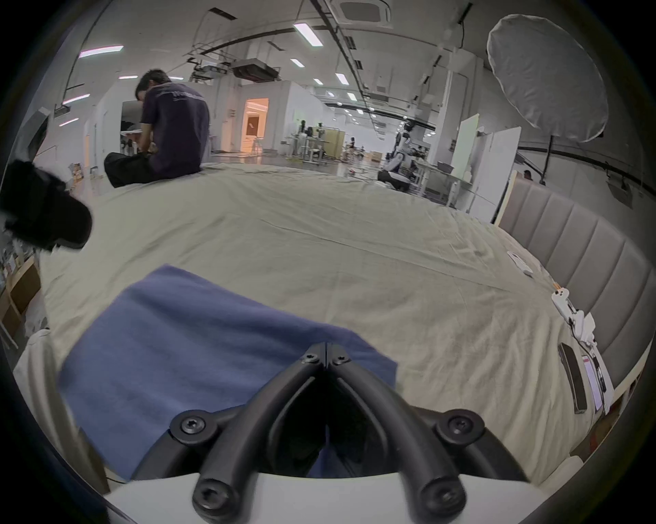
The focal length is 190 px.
1. Point x=225, y=135 farther than point x=478, y=192 by? Round it. Tell me briefly.
That's about 3.0 m.
2. Point x=489, y=193 and point x=233, y=131: which of them is farther from the lens? Tell me briefly.
Point x=233, y=131 is deeper.
3. camera to point x=234, y=106 longer than camera to point x=231, y=186? (yes/no)
Yes.
4. What depth does the camera see point x=285, y=132 at? Round it. Tell me briefly.
About 5.8 m from the camera.
